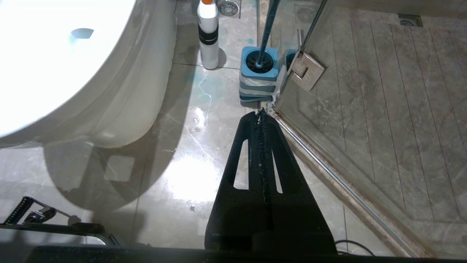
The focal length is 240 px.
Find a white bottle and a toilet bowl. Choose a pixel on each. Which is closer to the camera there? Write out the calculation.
White bottle: pixel (208, 15), depth ≈ 61.4 cm
Toilet bowl: pixel (106, 72), depth ≈ 36.5 cm
Comparison: 36.5 < 61.4
Closer to the camera: toilet bowl
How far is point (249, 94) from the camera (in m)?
0.700
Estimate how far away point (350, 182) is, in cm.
65.2
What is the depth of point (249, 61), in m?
0.648
